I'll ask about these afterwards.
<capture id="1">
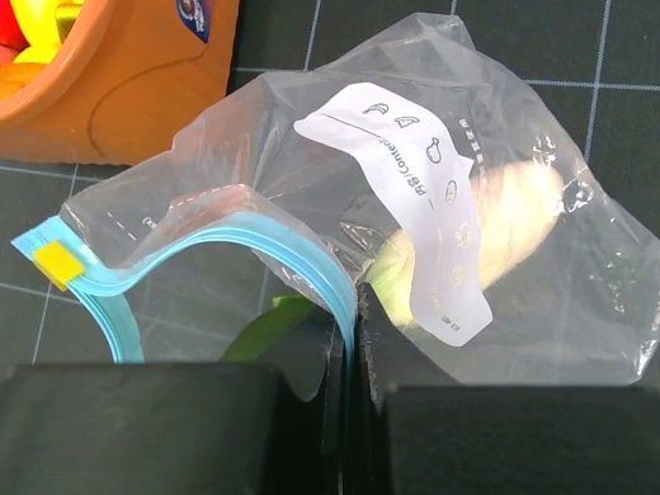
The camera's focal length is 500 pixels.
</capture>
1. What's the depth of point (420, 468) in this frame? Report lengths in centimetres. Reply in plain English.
Close to 3.0 centimeters.
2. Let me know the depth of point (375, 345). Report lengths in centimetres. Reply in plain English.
The camera is 9.4 centimeters from point (375, 345).
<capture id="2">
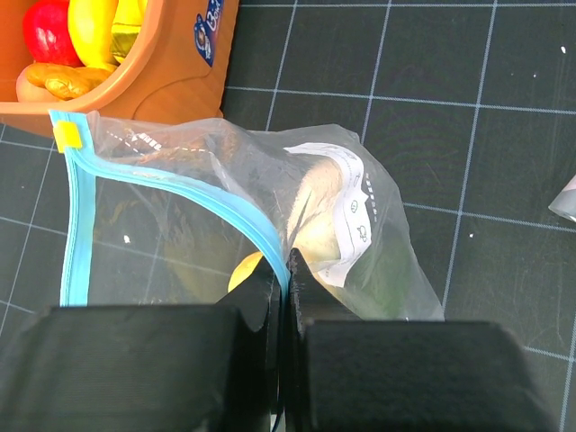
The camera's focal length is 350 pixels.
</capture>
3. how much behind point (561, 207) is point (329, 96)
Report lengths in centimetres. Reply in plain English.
Roughly 10.2 centimeters farther from the camera.
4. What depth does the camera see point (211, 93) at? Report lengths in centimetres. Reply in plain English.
Depth: 36.4 centimeters.
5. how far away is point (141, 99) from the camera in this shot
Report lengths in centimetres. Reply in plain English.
Close to 27.9 centimeters.
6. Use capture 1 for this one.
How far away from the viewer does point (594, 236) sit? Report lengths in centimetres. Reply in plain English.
Looks like 30.4 centimeters.
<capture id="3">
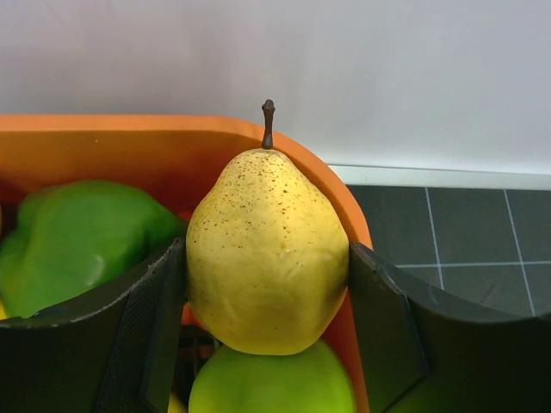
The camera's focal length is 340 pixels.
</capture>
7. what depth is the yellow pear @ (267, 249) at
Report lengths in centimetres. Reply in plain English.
It's about 11.3 centimeters away.
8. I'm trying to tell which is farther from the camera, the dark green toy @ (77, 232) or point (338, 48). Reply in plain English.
Point (338, 48) is the farther one.
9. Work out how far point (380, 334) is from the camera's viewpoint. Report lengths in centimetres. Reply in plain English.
Roughly 10.1 centimeters.
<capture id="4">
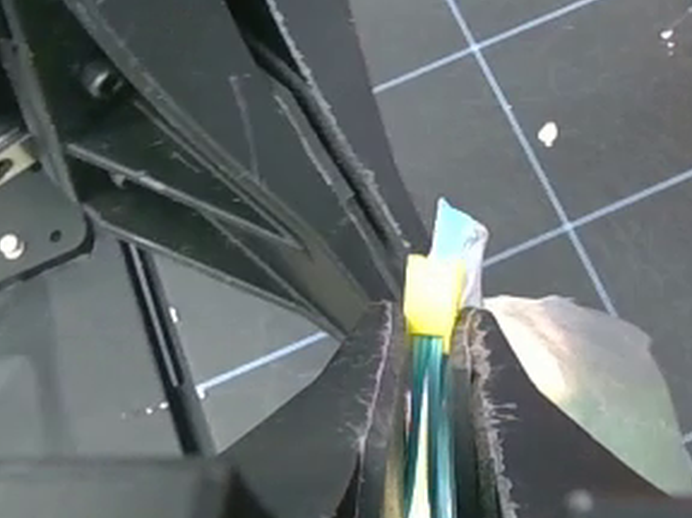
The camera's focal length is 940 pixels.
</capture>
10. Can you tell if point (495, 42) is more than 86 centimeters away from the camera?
No.
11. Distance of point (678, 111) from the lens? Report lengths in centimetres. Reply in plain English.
Close to 41.8 centimeters.
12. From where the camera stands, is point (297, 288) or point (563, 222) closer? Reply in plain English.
It looks like point (297, 288) is nearer.
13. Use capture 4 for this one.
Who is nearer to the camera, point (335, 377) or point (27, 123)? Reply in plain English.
Should be point (335, 377).
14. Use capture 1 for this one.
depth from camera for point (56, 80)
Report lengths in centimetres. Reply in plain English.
It's roughly 24.9 centimeters from the lens.
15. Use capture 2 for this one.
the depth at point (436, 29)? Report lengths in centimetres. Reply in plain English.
Approximately 36.4 centimeters.
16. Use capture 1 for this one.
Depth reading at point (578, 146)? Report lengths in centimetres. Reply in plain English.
31.6 centimeters.
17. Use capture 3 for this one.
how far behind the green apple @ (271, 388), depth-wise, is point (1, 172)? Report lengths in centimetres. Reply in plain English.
Around 2.3 centimeters deeper.
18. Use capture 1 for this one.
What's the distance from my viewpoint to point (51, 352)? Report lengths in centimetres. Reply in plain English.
Estimated at 44.4 centimeters.
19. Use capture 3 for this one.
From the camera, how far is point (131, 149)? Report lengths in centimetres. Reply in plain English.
The depth is 15.4 centimeters.
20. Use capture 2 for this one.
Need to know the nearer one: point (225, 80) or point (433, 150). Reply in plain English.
Going with point (433, 150).
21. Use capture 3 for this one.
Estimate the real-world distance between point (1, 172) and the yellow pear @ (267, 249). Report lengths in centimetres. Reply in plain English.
13.3 centimeters or so.
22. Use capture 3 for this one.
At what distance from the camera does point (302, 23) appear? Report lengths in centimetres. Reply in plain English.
17.8 centimeters or so.
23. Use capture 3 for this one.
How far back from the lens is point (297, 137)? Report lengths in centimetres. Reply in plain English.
Maybe 29.7 centimeters.
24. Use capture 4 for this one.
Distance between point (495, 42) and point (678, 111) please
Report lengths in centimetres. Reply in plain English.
Around 9.4 centimeters, point to point.
